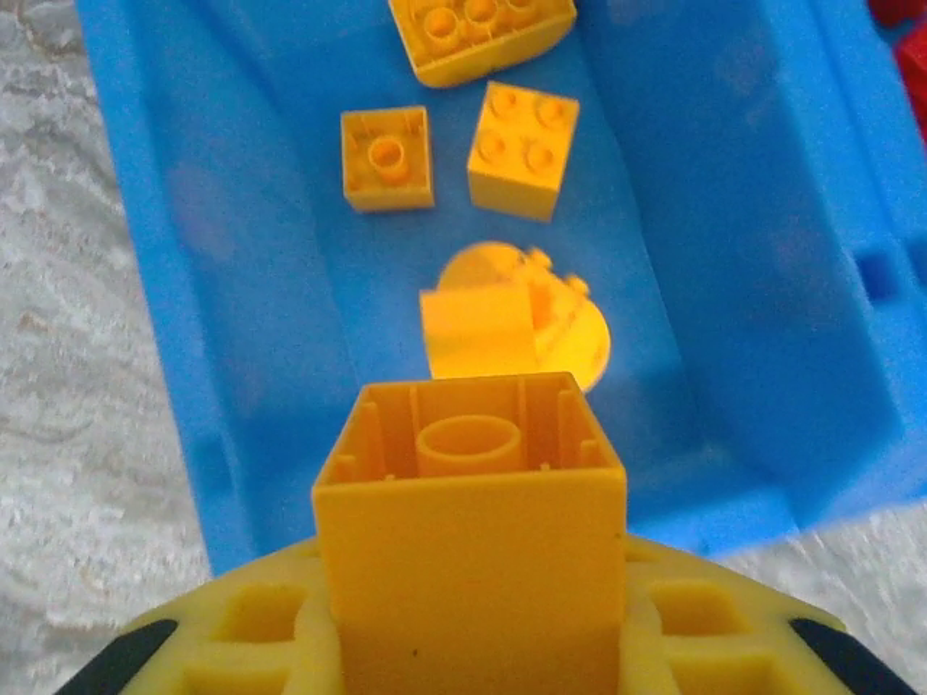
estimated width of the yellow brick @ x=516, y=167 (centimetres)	3.2
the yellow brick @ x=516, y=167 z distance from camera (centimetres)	19.2
